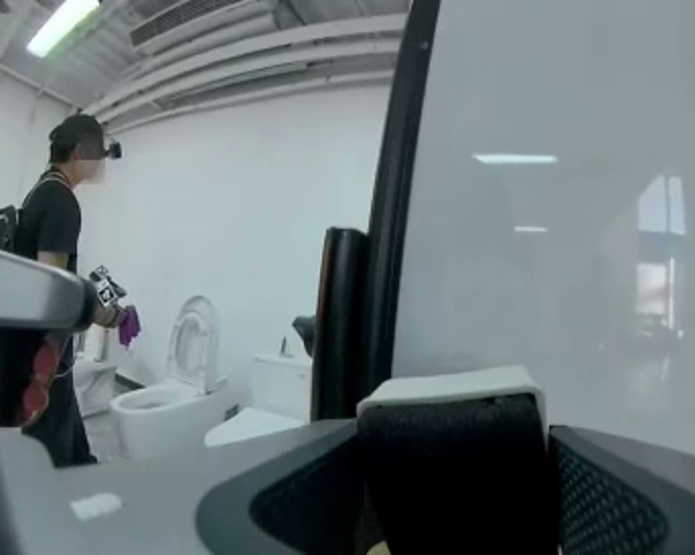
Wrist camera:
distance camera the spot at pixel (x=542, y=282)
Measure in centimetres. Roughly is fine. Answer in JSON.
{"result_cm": 12}
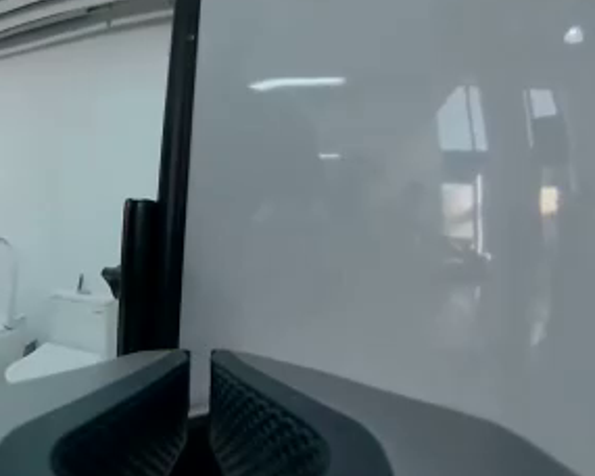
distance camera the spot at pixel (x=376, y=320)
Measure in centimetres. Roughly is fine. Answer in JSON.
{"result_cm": 19}
